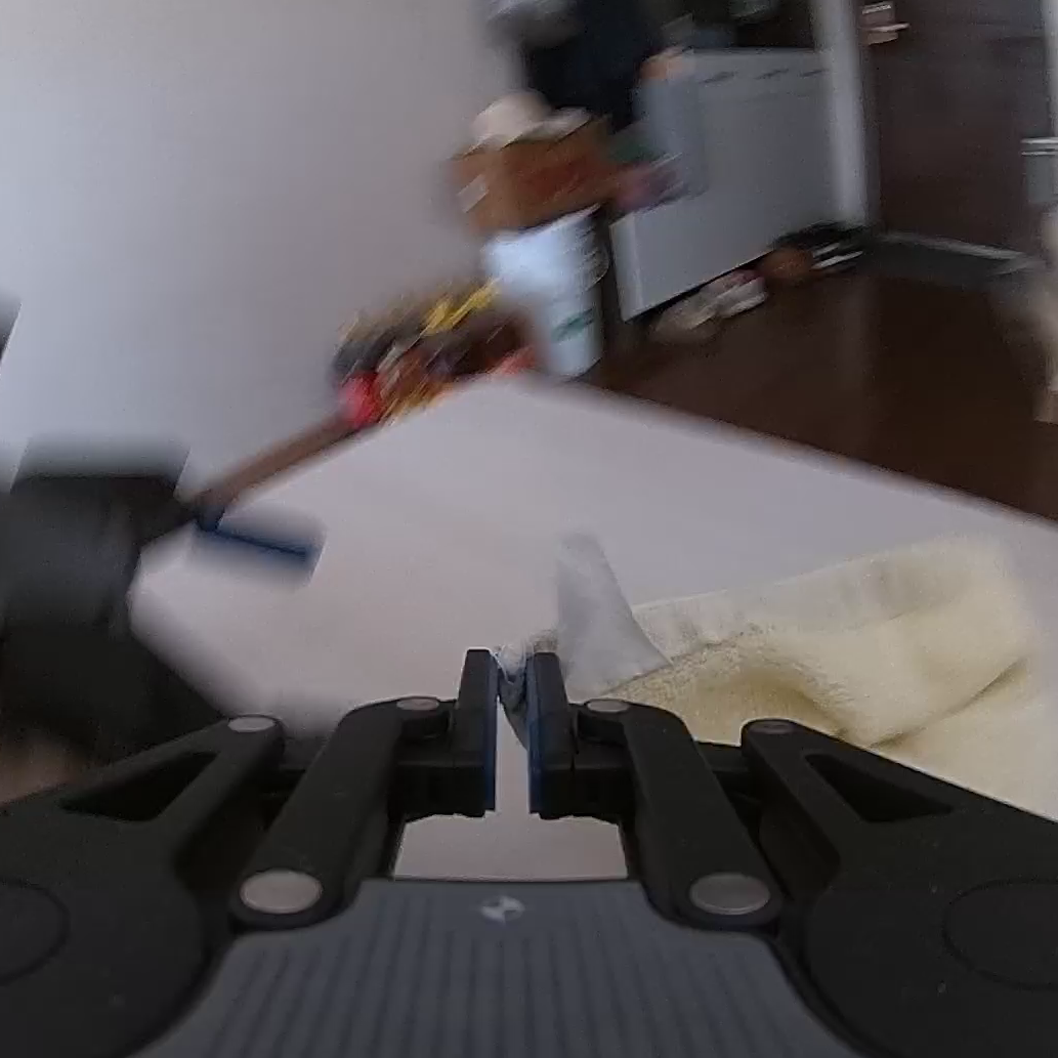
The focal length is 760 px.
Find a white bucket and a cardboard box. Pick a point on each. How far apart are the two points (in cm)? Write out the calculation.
White bucket: at (550, 269), depth ≈ 208.8 cm
Cardboard box: at (533, 181), depth ≈ 195.5 cm
Difference in the image plane ≈ 22.4 cm
Depth difference = 208.8 − 195.5 = 13.3 cm
Straight-line distance = √(difference in the image plane² + depth difference²) = √(22.4² + 13.3²) = 26.1 cm
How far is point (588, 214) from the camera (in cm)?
213.1
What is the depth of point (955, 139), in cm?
260.2
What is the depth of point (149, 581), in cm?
42.9
